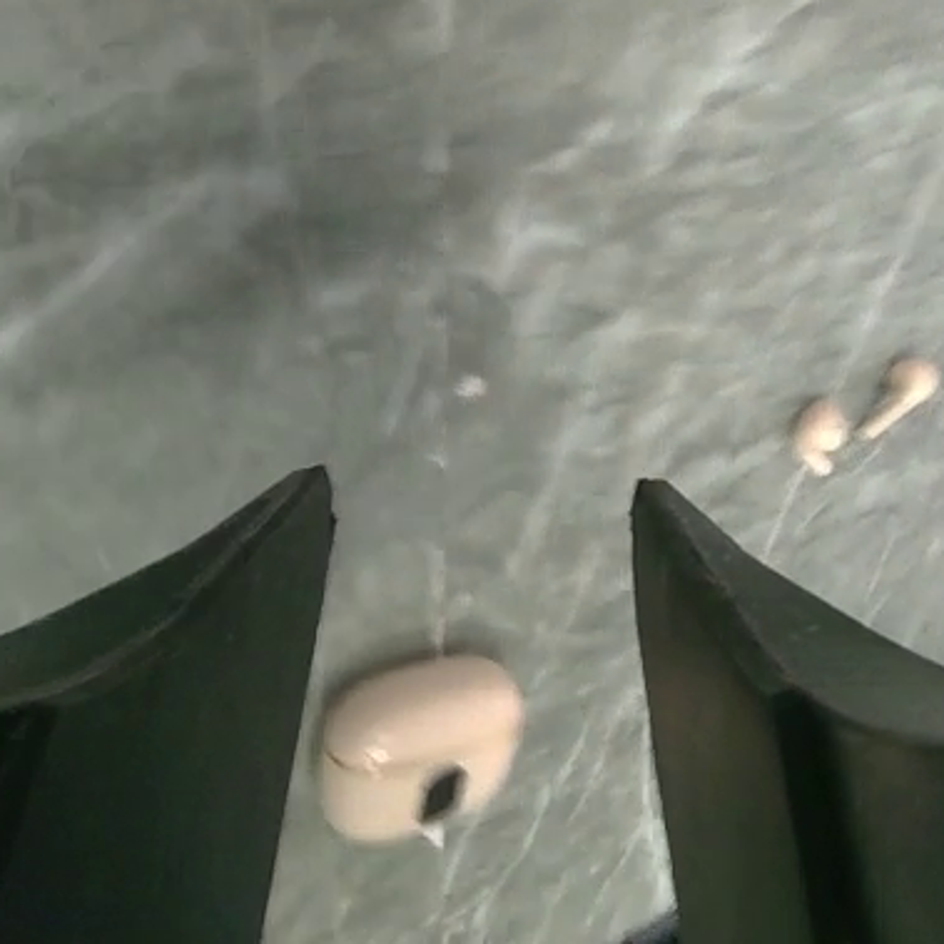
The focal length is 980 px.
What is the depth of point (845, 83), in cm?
26.1
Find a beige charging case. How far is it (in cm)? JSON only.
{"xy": [419, 738], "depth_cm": 23.3}
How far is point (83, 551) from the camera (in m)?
0.19
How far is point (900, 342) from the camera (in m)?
0.32
